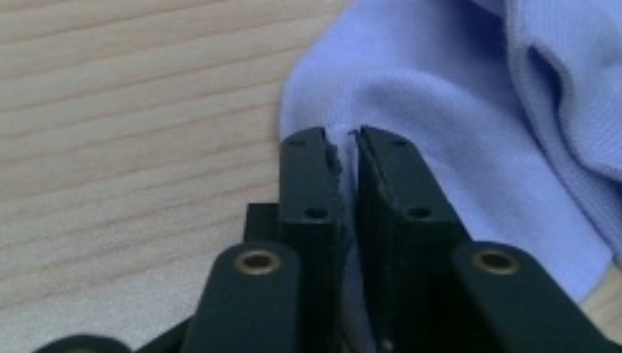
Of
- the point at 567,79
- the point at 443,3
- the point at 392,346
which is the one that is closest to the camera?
the point at 392,346

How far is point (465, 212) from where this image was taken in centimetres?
10.2

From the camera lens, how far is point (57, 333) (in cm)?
9.7

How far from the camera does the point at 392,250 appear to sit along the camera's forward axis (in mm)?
74

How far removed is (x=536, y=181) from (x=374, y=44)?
0.044 metres

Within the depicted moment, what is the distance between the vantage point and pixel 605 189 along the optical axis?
4.07 inches

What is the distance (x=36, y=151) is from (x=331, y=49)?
0.068 meters

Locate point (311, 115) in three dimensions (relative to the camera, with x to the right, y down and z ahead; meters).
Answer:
(0.000, -0.012, 0.105)

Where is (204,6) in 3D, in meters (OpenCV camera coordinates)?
(-0.027, -0.044, 0.139)

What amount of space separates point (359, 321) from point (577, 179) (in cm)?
4.9

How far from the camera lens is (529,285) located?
2.57 inches

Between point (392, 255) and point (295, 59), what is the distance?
7.3 cm

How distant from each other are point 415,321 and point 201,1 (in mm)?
100

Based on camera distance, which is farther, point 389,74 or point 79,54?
point 79,54

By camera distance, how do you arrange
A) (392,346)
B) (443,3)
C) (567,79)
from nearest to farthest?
(392,346)
(567,79)
(443,3)

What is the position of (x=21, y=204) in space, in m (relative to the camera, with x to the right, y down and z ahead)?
(-0.058, 0.006, 0.107)

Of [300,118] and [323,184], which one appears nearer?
[323,184]

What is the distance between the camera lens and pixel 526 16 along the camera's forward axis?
0.095 m

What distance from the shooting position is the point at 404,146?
89 millimetres

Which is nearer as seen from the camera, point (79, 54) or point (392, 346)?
point (392, 346)

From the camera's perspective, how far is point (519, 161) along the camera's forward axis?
0.338ft

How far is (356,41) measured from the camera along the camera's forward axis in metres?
0.121
